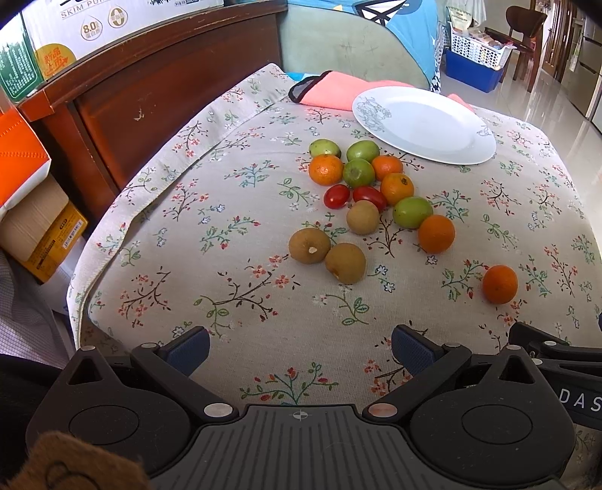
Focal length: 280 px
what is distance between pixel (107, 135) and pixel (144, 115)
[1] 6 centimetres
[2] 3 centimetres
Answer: 1
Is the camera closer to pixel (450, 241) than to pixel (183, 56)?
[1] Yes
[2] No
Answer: 1
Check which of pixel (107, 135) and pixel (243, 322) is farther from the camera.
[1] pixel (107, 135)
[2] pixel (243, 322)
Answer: 1
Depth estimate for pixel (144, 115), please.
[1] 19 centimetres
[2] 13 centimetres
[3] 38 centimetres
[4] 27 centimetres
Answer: 4
